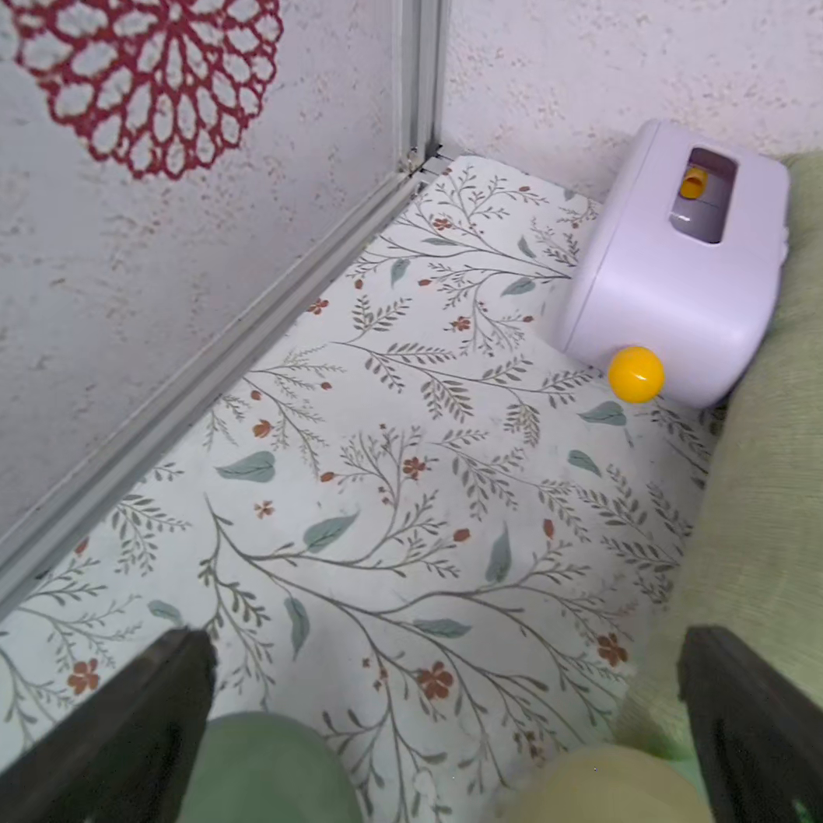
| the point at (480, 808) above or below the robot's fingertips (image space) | below |
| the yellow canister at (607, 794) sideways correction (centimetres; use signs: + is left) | -4.5 |
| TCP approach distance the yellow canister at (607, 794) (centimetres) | 2.4 |
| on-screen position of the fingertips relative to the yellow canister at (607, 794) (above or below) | above |
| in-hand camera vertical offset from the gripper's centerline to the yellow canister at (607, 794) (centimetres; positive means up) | -9.5 |
